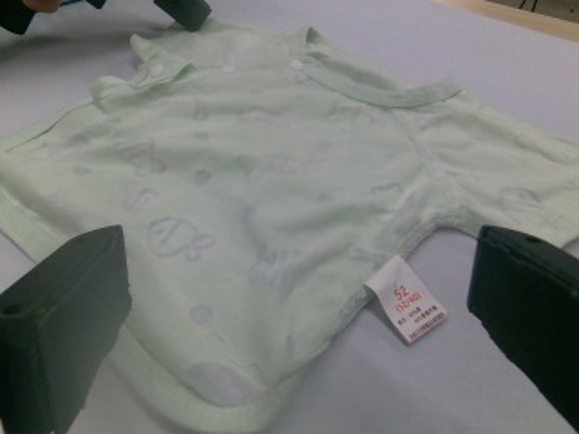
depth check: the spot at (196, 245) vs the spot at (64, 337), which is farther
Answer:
I think the spot at (196, 245).
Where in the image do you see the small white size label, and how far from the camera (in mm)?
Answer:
(408, 310), 146 millimetres
